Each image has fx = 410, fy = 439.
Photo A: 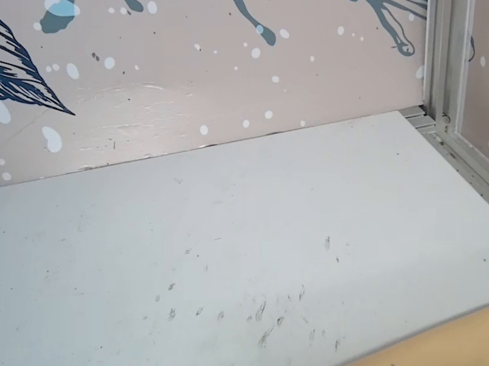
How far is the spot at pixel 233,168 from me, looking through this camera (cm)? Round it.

43 cm

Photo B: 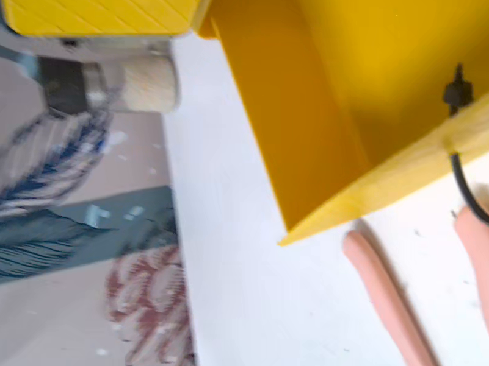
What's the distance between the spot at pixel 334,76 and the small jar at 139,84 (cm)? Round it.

31 cm

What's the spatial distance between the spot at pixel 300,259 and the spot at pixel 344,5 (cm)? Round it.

17 cm

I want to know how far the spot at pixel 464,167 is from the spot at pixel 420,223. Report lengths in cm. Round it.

4 cm

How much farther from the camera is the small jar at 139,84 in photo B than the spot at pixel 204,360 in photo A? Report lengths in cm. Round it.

23 cm

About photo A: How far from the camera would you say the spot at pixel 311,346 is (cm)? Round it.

24 cm

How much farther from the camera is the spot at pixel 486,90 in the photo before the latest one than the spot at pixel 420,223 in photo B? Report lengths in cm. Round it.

26 cm

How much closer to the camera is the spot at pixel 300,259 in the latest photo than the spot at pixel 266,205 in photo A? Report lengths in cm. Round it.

7 cm

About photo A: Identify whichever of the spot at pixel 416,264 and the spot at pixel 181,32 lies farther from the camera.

The spot at pixel 181,32

